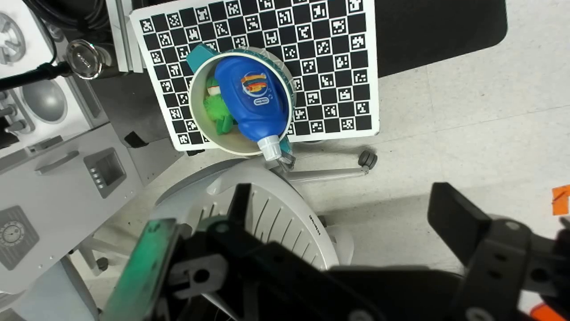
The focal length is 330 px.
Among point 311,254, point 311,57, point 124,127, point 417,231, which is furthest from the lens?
point 417,231

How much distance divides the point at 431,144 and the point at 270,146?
1.03m

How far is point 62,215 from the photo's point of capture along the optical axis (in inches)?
34.17

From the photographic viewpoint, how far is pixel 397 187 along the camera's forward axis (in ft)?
4.36

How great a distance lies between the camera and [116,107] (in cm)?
56.2

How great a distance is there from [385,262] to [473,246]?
148.4 cm

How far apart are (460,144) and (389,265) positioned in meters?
0.64

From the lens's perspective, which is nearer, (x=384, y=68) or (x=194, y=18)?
(x=194, y=18)

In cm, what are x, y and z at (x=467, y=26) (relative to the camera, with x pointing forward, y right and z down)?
(44.0, 24.7, -18.1)

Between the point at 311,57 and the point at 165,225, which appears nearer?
the point at 165,225

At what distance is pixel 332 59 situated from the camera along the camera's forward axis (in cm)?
39.7

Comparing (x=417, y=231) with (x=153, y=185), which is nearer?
(x=417, y=231)

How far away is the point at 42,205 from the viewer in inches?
32.23

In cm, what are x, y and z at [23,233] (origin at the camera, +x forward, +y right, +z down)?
(77.0, -61.4, 17.3)

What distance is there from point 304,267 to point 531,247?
0.08 m

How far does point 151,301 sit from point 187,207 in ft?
1.99

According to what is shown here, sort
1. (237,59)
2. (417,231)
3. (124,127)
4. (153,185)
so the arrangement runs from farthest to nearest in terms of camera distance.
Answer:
1. (153,185)
2. (417,231)
3. (124,127)
4. (237,59)

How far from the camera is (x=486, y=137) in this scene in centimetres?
117.1

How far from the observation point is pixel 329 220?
4.828 feet

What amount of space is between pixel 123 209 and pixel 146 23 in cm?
155.4

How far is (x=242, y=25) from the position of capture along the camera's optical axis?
401 millimetres

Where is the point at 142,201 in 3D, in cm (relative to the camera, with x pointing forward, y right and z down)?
(169.0, -73.2, 21.4)

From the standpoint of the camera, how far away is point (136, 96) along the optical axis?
545 mm
